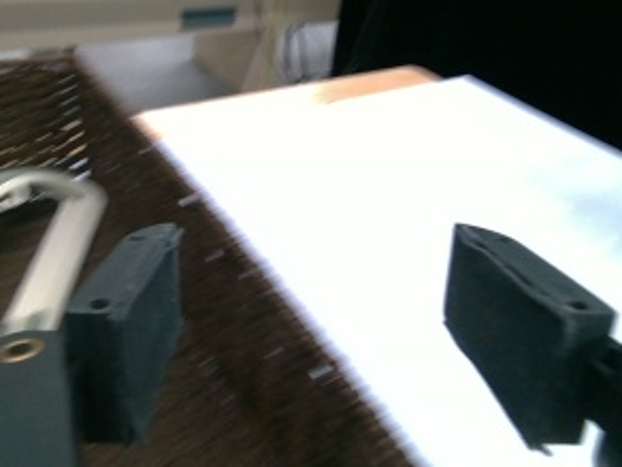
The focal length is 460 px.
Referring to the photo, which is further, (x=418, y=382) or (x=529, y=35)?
(x=529, y=35)

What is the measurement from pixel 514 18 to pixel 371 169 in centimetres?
82.2

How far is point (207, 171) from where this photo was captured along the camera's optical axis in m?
0.435

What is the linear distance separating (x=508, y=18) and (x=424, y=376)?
105.6cm

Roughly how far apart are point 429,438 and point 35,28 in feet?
4.753

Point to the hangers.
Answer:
(64, 248)

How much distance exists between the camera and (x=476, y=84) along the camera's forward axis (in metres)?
0.745

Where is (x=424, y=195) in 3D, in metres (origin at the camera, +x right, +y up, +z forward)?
(0.112, 0.038, 0.472)

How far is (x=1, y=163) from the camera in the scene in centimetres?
31.4

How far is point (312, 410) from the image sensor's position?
0.177 metres

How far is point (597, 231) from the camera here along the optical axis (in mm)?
480

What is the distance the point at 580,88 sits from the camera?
0.952 meters

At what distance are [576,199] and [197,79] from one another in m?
1.805

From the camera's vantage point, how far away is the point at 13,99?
29.6cm

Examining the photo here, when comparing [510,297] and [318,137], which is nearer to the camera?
[510,297]

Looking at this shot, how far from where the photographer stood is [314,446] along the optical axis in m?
0.188

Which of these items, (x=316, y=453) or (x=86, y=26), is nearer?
(x=316, y=453)

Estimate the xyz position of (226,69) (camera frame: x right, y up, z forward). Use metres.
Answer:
(-0.374, 0.725, 2.010)
